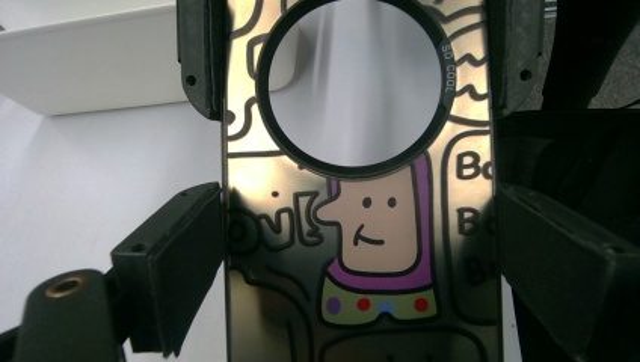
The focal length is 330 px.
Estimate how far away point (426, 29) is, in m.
0.094
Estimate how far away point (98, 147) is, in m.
0.290
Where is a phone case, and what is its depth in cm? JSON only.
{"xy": [363, 278], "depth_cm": 8.6}
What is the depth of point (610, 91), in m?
0.844
